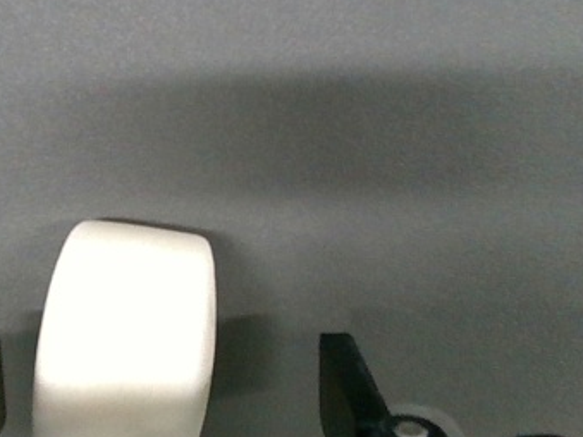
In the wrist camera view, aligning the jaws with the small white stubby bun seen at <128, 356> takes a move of one centimetre to the left and two centimetres up.
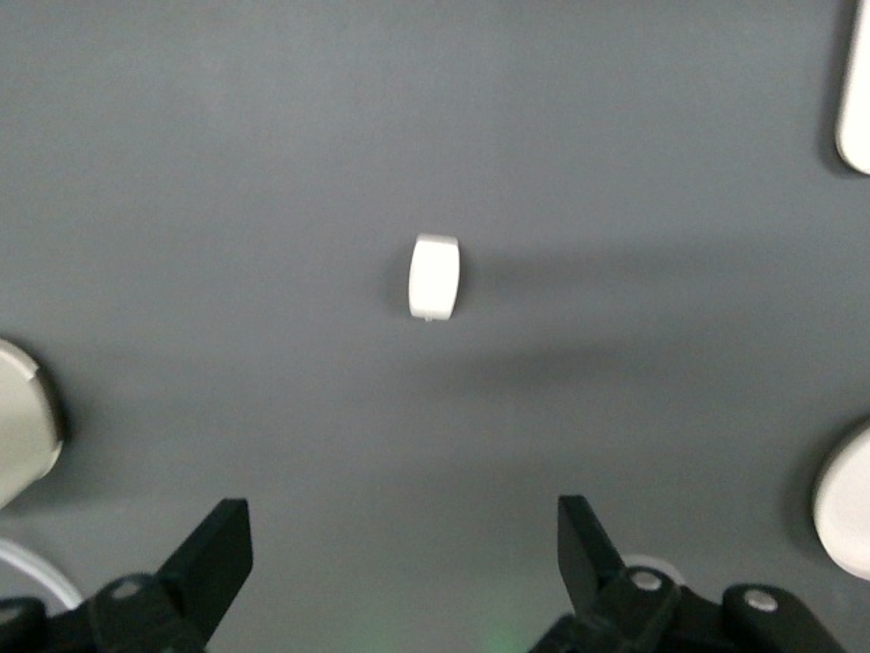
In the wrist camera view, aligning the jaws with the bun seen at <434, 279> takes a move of one centimetre to the right and eight centimetres up.
